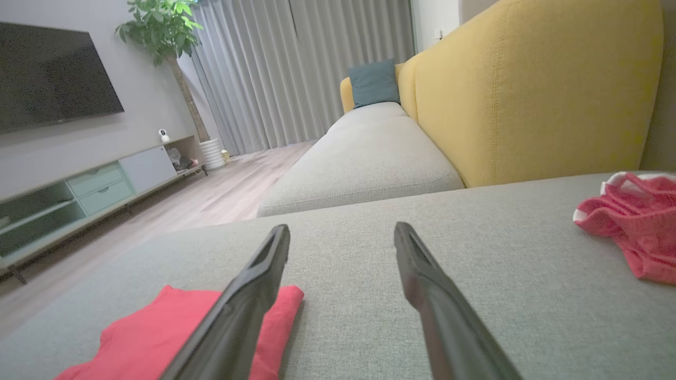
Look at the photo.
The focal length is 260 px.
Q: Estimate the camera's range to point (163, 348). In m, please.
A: 0.209 meters.
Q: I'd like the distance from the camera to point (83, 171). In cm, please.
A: 183.2 centimeters.
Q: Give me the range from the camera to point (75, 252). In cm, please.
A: 175.7 centimeters.
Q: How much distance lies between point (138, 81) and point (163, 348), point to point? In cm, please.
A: 352.3 centimeters.
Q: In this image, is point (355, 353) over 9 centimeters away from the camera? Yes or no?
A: Yes.
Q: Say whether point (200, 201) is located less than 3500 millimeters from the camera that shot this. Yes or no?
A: Yes.
